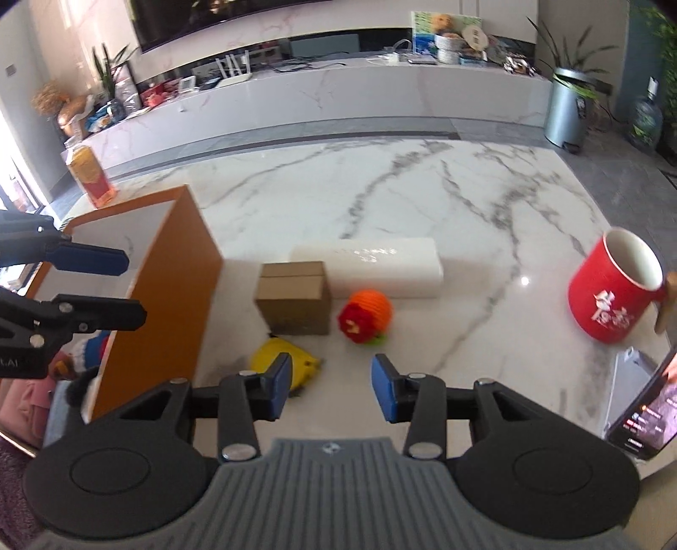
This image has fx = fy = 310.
> Does the gap between the lens and pixel (x=586, y=155) exceed 90 centimetres? True or false?
True.
> Does the gap between the lens and pixel (x=496, y=352) exceed 44 centimetres? True or false?
False.
> Does the gap between the lens and pixel (x=310, y=150) exceed 100 centimetres? True or false?
False.
> Does the gap between the lens and pixel (x=488, y=133) exceed 60 centimetres? True or false?
True.
> Does the gap between the lens and pixel (x=571, y=418) exceed 10 centimetres? True or false?
True.
> Does the gap between the lens and pixel (x=261, y=44) exceed 300 centimetres? True or false?
False.
> If I'm looking through this camera, how far away is pixel (x=245, y=213)?
44.6 centimetres.
> how far away is pixel (x=310, y=150) from pixel (x=586, y=155)
165.4 centimetres.
